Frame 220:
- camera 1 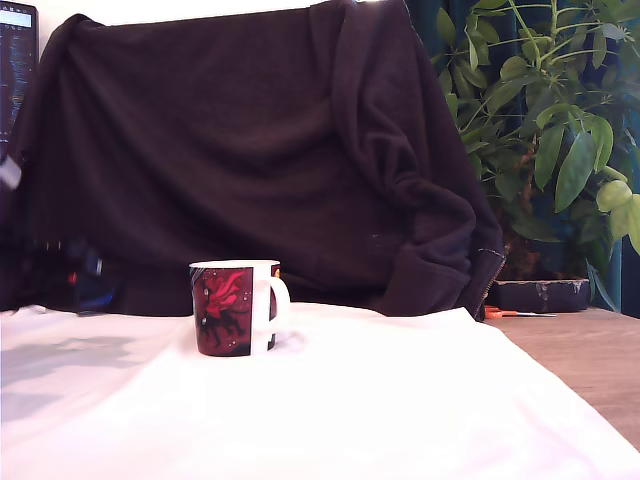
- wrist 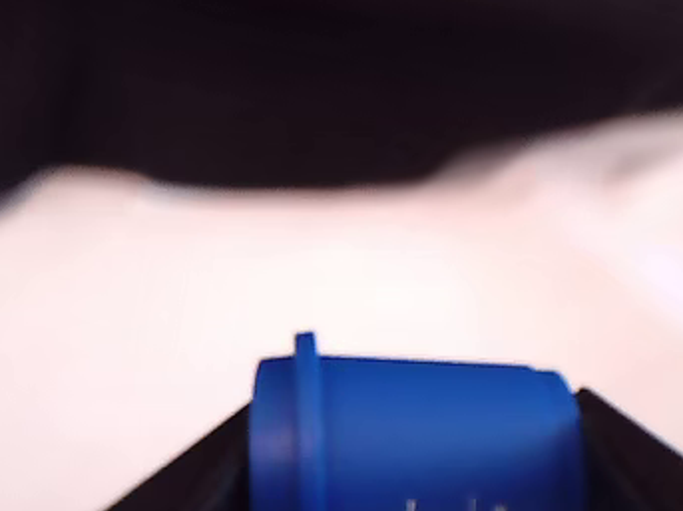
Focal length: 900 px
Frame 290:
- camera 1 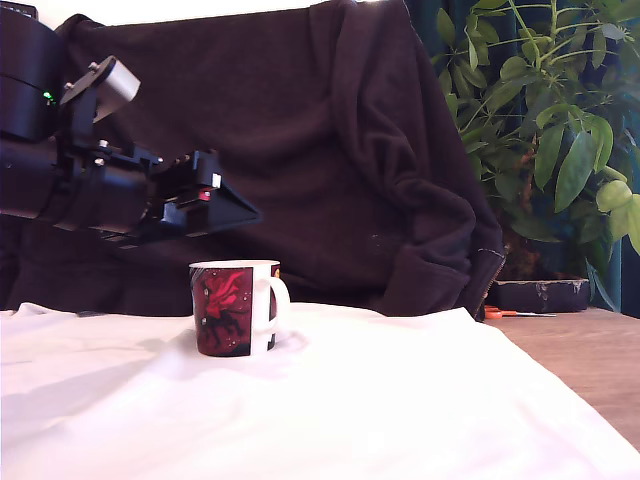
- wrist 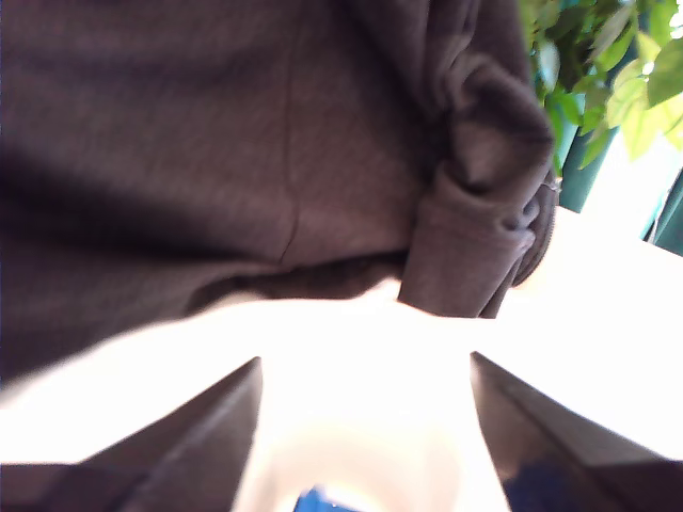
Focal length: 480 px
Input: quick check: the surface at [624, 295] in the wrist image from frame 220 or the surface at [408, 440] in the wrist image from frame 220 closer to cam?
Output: surface at [408, 440] in the wrist image from frame 220
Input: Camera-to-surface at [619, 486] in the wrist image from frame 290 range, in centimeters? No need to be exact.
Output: 7
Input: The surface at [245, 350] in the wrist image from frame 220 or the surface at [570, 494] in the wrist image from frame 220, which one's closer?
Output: surface at [570, 494] in the wrist image from frame 220
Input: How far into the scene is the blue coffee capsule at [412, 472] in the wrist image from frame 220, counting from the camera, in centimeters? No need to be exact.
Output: 11
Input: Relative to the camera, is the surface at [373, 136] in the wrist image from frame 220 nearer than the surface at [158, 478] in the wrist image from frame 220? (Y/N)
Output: N
